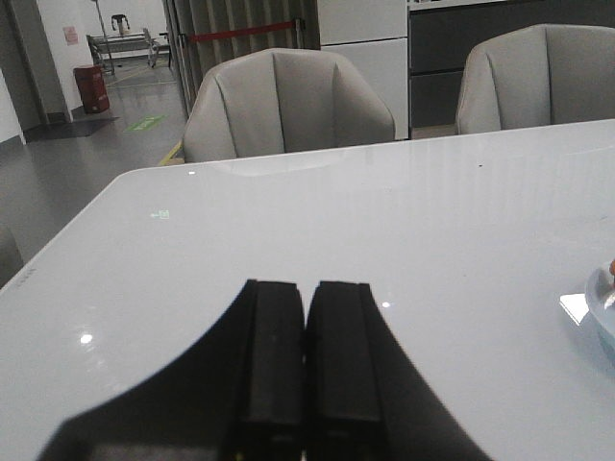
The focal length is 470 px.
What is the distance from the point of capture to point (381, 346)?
3.54 inches

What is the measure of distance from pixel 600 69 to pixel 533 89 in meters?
0.14

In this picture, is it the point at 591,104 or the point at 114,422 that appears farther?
the point at 591,104

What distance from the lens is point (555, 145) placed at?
786 millimetres

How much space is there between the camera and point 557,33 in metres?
1.07

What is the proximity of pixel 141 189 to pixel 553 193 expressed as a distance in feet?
2.05

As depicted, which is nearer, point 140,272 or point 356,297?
point 356,297

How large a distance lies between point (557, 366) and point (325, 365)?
0.32m

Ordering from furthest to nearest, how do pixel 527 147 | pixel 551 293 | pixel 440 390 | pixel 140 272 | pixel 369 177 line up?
pixel 527 147, pixel 369 177, pixel 140 272, pixel 551 293, pixel 440 390

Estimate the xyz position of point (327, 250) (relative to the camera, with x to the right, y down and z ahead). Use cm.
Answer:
(2.1, 4.7, 53.5)

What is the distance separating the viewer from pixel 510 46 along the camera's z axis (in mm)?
1067

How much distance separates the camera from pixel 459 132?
0.99 meters

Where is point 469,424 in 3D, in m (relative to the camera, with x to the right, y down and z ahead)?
(0.103, 0.138, 0.303)

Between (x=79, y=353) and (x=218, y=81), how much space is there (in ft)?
2.78

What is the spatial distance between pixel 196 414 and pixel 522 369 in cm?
33.4

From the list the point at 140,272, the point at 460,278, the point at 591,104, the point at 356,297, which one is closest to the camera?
the point at 356,297

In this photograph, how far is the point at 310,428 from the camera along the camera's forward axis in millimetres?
73

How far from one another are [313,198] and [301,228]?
0.10 metres

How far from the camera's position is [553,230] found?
52.6cm

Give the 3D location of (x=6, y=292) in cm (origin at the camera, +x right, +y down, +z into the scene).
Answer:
(-33.2, 9.1, 52.2)

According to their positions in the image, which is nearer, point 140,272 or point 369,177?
point 140,272

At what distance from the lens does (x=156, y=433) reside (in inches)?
2.47

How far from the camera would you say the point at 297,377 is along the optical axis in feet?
0.27
